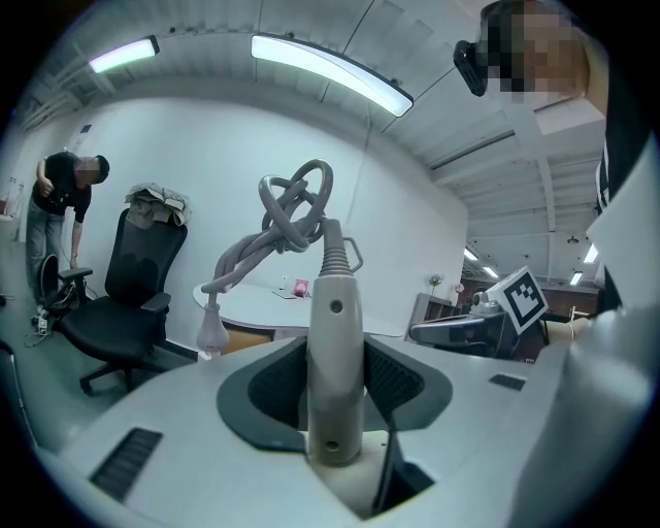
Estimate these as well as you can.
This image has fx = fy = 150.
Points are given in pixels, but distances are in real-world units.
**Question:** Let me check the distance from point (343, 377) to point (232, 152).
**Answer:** around 1.44 meters

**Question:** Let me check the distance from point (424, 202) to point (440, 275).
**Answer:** around 0.83 meters

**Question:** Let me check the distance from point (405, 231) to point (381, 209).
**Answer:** around 0.35 meters

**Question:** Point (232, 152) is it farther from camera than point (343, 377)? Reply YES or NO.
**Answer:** YES

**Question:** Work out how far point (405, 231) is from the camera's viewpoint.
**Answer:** around 1.44 meters

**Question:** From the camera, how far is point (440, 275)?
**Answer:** around 1.45 meters

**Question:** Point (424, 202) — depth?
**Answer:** around 1.54 meters

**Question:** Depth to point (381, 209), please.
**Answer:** around 1.34 meters

